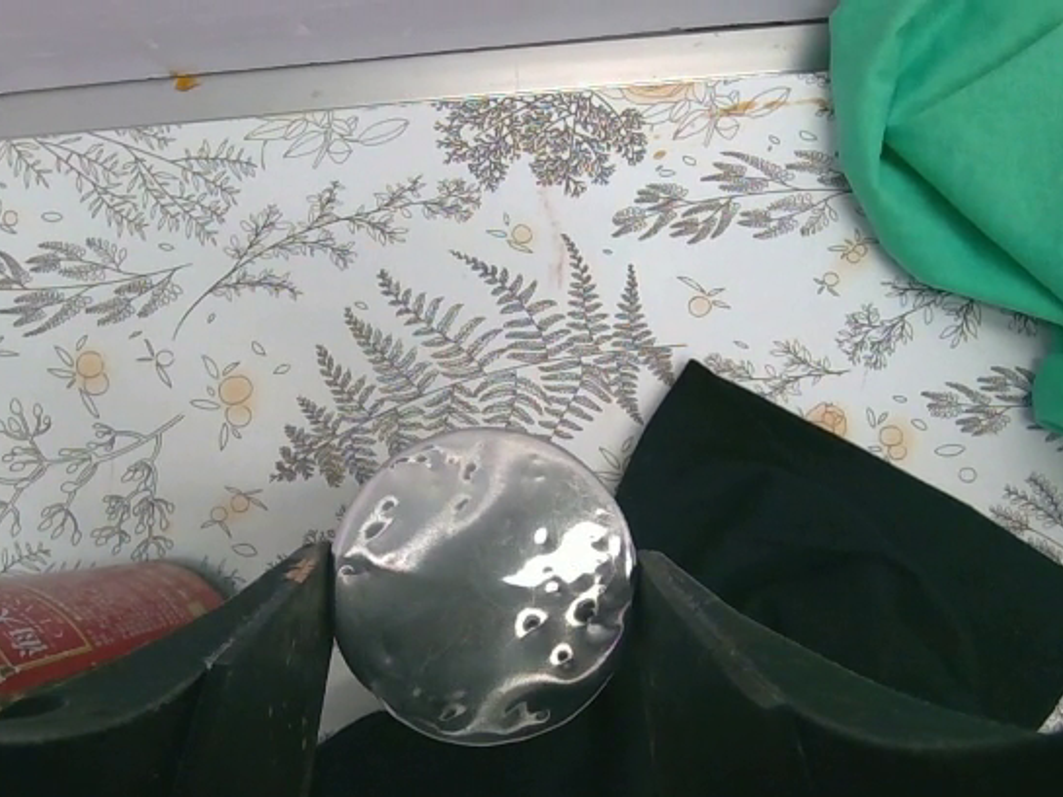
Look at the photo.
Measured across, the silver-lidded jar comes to 5 cm.
